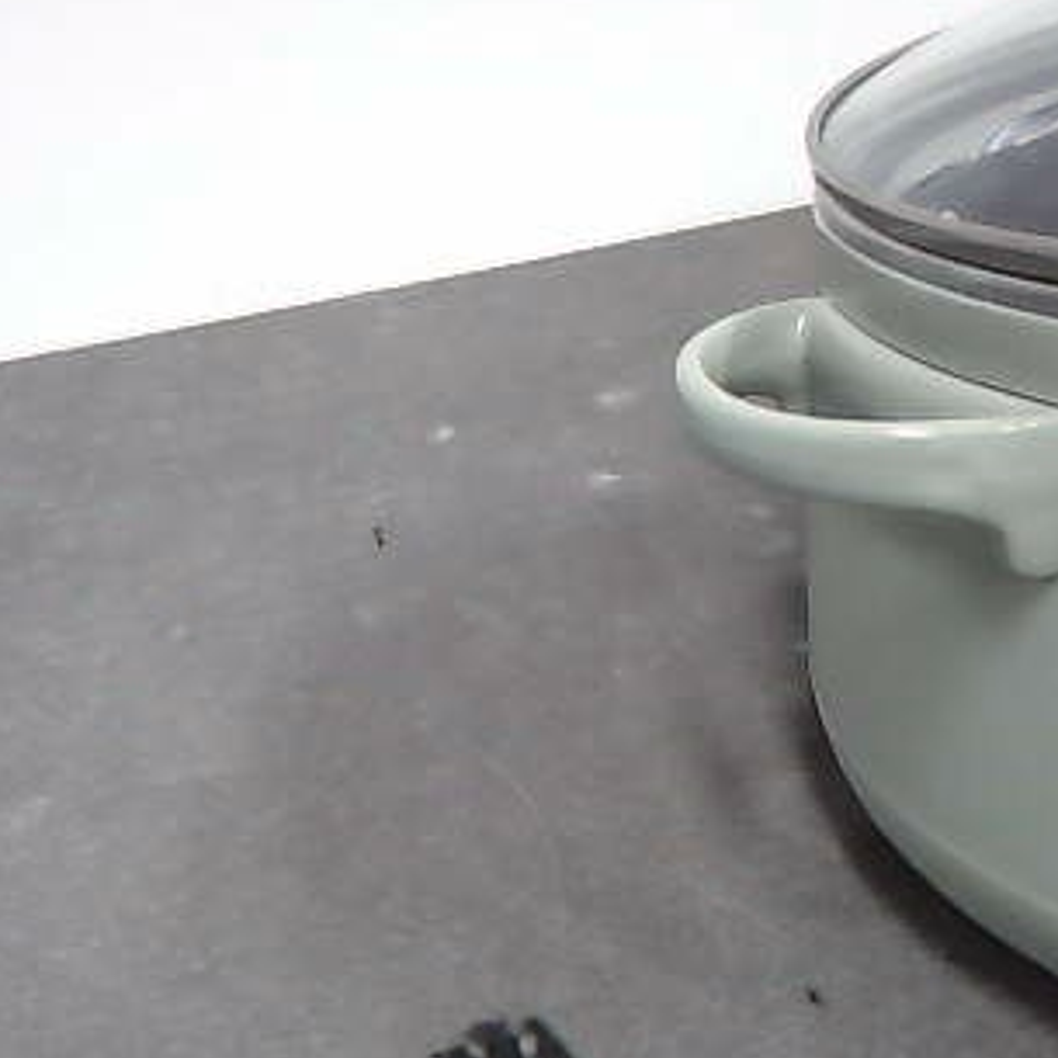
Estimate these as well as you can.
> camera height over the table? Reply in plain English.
It's 209 millimetres up.
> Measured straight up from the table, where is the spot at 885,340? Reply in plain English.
It's 121 millimetres up.
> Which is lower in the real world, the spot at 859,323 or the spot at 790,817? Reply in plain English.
It's the spot at 790,817.
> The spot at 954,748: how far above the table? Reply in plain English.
Its height is 56 millimetres.
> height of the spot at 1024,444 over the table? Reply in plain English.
It's 118 millimetres up.
